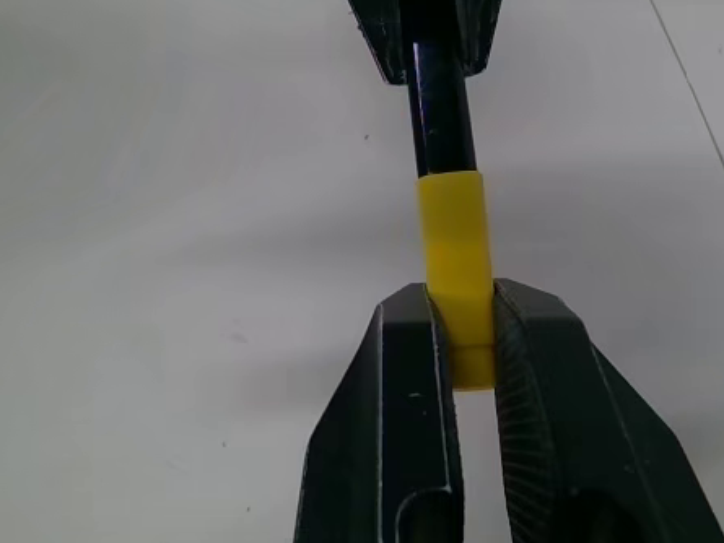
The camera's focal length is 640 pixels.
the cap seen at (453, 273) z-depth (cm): 9.2
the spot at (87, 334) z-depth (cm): 18.0
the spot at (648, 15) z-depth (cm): 28.7
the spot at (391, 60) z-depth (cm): 9.8
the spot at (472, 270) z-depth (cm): 9.2
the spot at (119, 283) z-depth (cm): 18.7
